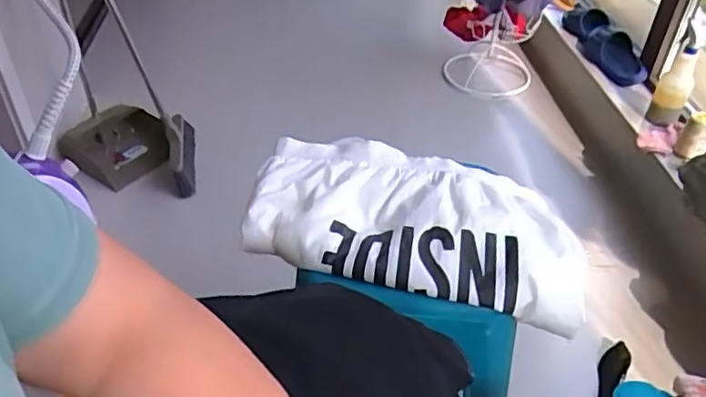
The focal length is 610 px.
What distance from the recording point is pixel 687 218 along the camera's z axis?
129.0cm

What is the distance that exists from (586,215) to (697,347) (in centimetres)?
48.6

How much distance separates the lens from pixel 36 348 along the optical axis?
353 mm

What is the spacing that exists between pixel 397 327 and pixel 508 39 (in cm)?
137.5

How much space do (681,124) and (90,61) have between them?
1513 mm

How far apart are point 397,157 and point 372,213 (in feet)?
0.301

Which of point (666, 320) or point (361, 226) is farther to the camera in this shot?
point (666, 320)

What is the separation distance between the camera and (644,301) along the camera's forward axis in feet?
4.386

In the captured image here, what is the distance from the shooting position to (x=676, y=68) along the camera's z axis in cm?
140.6

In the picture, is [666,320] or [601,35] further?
[601,35]

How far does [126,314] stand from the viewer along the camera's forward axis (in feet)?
1.179

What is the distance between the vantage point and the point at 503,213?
2.463ft

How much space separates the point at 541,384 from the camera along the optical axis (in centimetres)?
123.3

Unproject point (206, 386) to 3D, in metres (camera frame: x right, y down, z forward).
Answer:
(-0.087, 0.112, 0.362)

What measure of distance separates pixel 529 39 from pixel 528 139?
0.292m

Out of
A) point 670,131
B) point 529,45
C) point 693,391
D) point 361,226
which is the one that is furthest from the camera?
point 529,45

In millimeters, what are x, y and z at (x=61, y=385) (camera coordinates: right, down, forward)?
(-174, 112, 363)

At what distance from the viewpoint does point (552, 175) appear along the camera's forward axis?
5.510ft

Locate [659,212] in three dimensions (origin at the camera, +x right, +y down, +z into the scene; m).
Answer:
(0.705, 0.032, 1.399)

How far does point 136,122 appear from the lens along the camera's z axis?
165.3cm

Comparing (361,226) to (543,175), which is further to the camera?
(543,175)

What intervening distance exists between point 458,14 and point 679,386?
1.274 meters

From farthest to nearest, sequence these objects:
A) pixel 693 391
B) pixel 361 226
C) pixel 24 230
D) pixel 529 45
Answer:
1. pixel 529 45
2. pixel 361 226
3. pixel 693 391
4. pixel 24 230
